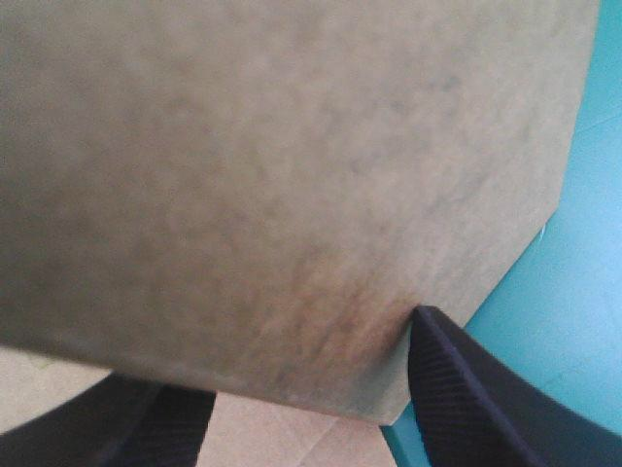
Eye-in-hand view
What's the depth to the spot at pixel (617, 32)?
roughly 7.2 inches
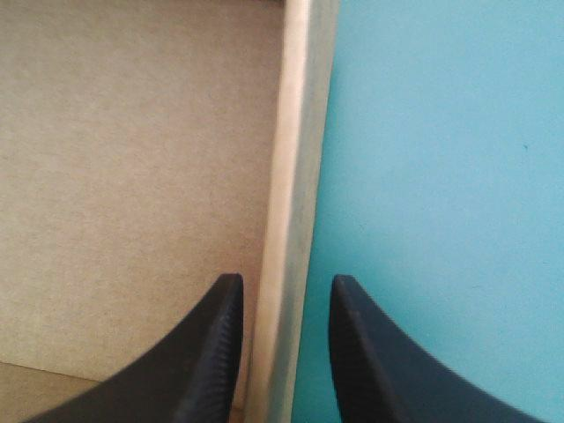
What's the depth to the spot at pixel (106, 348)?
roughly 7.3 inches
